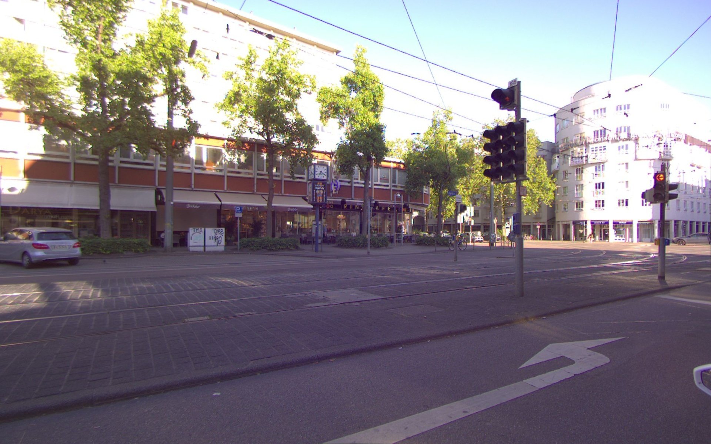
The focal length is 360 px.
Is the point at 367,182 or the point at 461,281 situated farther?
the point at 367,182

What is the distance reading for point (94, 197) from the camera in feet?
73.2

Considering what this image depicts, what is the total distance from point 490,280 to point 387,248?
16106 mm

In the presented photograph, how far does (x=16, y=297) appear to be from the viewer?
22.5ft

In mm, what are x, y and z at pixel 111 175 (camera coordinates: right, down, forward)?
(-15761, -3014, 23304)

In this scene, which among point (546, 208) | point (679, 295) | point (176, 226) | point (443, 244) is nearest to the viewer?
point (679, 295)

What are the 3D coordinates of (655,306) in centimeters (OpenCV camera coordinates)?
(569, 150, 697)

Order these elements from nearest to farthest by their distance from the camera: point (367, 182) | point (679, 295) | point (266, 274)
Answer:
point (679, 295)
point (266, 274)
point (367, 182)

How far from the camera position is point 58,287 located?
799 cm

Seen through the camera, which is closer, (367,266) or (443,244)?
(367,266)

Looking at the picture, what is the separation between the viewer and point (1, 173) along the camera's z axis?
20.5 m

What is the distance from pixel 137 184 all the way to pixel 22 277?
50.0 feet

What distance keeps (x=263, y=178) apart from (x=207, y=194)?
4.69 meters

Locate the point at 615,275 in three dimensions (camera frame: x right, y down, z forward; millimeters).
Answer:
(7520, 1420, 10658)

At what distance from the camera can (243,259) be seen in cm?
1812

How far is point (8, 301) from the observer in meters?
6.58

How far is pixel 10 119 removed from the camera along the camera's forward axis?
819 inches

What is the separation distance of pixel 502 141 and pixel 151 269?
1205 centimetres

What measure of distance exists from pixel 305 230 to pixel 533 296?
27642mm

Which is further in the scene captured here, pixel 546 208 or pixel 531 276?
pixel 546 208

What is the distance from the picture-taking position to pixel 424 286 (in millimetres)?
8400

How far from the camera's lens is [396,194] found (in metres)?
32.7

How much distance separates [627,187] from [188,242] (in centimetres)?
6348
